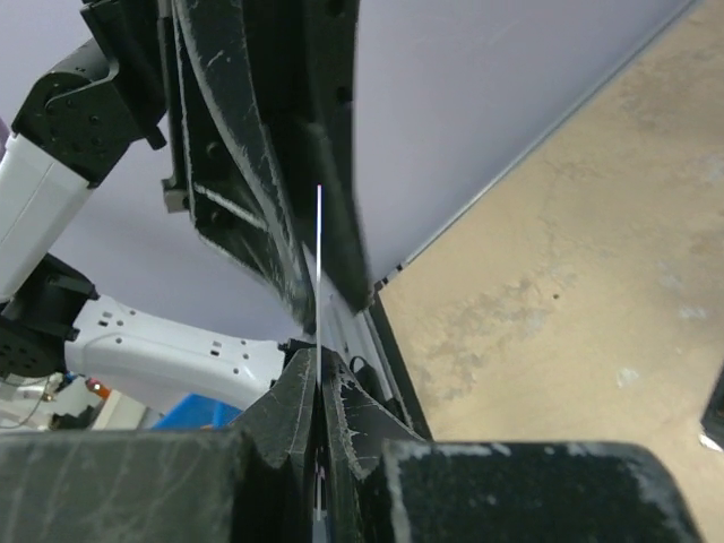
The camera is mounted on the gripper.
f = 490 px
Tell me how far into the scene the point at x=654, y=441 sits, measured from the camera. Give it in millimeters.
362 mm.
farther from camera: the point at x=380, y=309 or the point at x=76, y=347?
The point at x=380, y=309.
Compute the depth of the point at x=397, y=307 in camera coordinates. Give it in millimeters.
676 mm.
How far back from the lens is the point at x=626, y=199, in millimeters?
508 mm.
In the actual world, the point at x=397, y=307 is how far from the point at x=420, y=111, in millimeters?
269 mm.
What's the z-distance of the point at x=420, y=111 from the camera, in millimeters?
681 mm.
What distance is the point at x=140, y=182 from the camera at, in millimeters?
640 mm.
